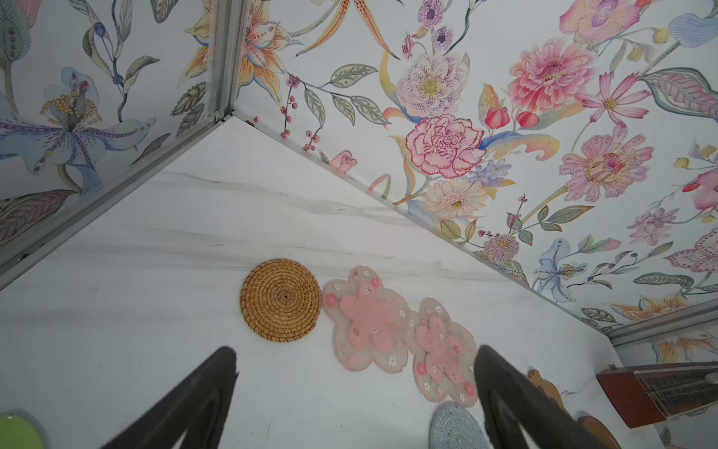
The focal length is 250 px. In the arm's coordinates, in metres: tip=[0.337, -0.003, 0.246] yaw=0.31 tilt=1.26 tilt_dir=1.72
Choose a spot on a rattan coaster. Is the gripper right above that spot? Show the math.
Rattan coaster: at (280, 298)
Spot straight below the gripper: (245, 433)
Error right in the picture: about 0.007 m
Error up in the picture: about 0.132 m
Picture right, in the arm's axes = (cos(yaw), sin(yaw)) = (cos(0.31), sin(0.31)) = (0.952, 0.305)
Picture up, in the arm's axes = (-sin(yaw), cos(yaw)) = (-0.305, 0.952)
Move = error right * picture right + error up * picture up = 0.007 * (0.952, 0.305) + 0.132 * (-0.305, 0.952) = (-0.034, 0.128) m
Target = tip + move = (0.337, -0.003) + (-0.034, 0.128) = (0.303, 0.125) m
Distance to move = sqrt((-0.034)^2 + 0.128^2) = 0.132 m
Lined up (within 0.02 m)? 0.132 >= 0.02, so no
